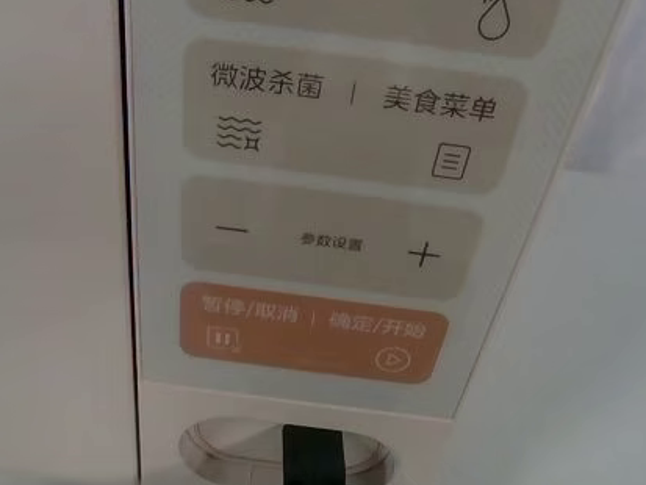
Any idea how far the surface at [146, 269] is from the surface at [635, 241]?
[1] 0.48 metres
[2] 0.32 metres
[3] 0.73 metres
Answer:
[2] 0.32 metres
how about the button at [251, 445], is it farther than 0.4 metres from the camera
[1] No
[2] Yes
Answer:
[1] No
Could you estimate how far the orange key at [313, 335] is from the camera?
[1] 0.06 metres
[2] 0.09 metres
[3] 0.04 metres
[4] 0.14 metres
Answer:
[4] 0.14 metres
